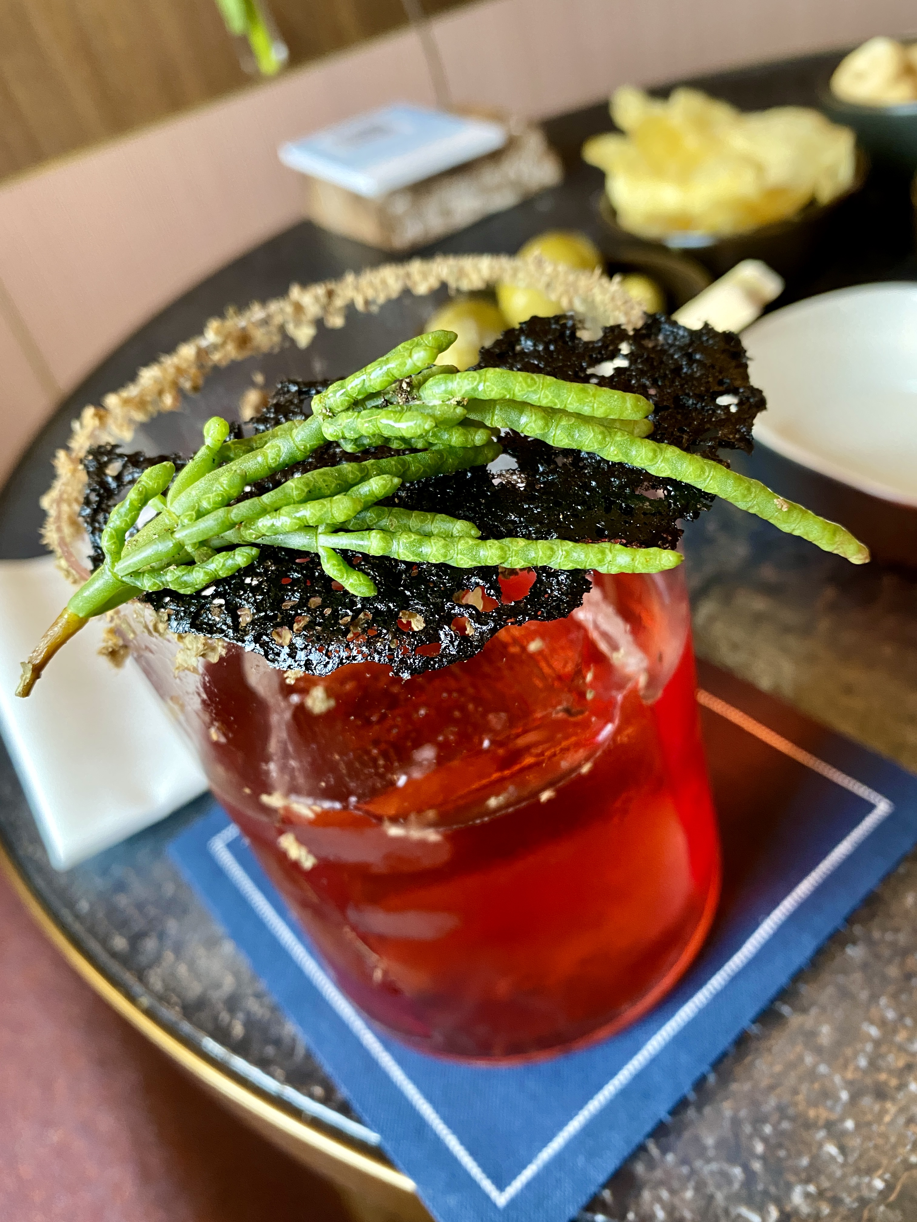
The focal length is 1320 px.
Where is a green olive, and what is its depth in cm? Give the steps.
Location: (556, 253)
Edge pixels: (506, 320), (585, 235)
Span in pixels = sqrt((585 - 506)**2 + (320 - 235)**2) = 116 px
Physical span ~ 3.1 cm
Depth = focal length * physical span / span in pixels = 1320 * 3.1 / 116 = 35.3 cm
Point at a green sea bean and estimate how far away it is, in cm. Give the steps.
Location: (675, 468)
Edge pixels: (477, 406), (866, 549)
Span in pixels = sqrt((866 - 477)**2 + (549 - 406)**2) = 414 px
Physical span ~ 5.2 cm
Depth = focal length * physical span / span in pixels = 1320 * 5.2 / 414 = 16.6 cm
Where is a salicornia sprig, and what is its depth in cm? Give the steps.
Location: (354, 490)
Edge pixels: (103, 533), (849, 533)
Span in pixels = 849 - 103 = 746 px
Physical span ~ 9.4 cm
Depth = focal length * physical span / span in pixels = 1320 * 9.4 / 746 = 16.6 cm
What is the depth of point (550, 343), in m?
0.191
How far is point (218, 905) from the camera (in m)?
0.257
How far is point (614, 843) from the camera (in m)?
0.210
